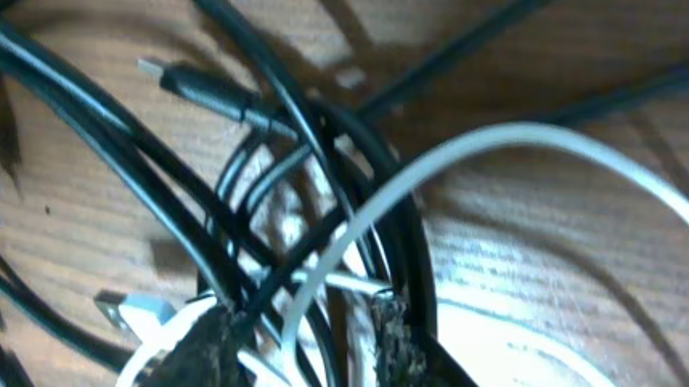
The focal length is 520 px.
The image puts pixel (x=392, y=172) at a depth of 11.1 centimetres.
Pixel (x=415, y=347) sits 7.9 centimetres from the camera.
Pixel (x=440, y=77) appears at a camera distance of 11.8 centimetres.
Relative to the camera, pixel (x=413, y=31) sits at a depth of 11.6 centimetres.
